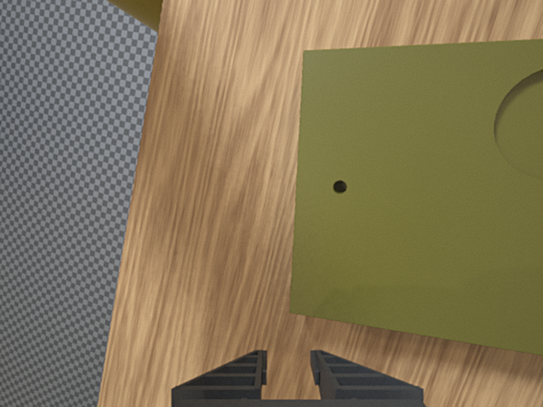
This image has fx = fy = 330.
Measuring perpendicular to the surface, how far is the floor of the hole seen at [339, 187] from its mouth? 0.01 metres
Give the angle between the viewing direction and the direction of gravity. 17 degrees
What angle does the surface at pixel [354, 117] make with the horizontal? 0 degrees
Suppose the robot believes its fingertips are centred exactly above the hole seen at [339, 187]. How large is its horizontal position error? 0.08 metres
